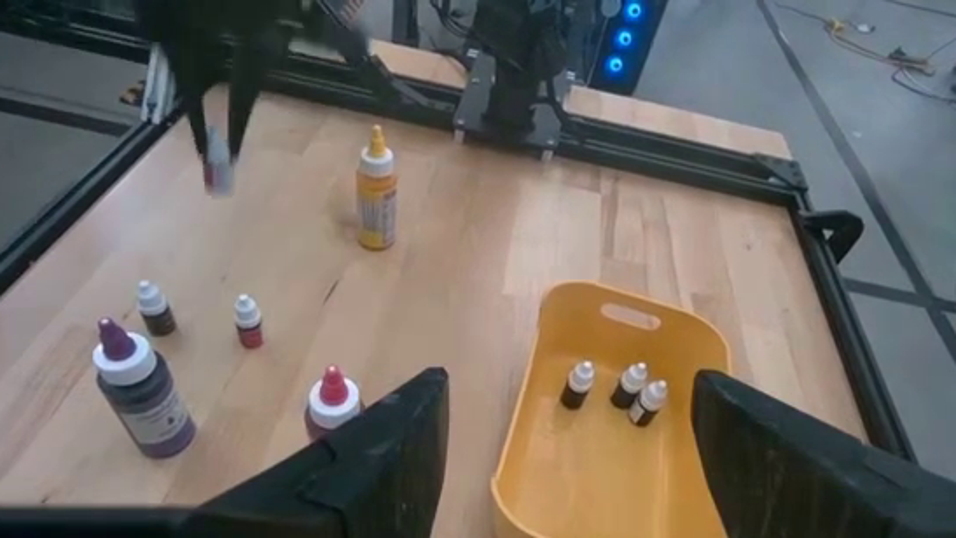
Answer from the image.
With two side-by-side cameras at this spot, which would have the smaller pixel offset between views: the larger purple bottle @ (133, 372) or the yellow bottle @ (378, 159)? The yellow bottle.
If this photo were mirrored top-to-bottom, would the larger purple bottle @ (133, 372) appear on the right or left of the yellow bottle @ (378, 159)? Left.
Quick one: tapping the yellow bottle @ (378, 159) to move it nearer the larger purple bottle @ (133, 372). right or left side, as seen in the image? Right.
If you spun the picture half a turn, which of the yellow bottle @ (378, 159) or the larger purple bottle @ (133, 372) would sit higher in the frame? The larger purple bottle.
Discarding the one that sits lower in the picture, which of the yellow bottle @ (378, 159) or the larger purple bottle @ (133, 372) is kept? The yellow bottle.
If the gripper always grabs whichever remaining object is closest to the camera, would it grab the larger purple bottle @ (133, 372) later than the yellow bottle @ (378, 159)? No.
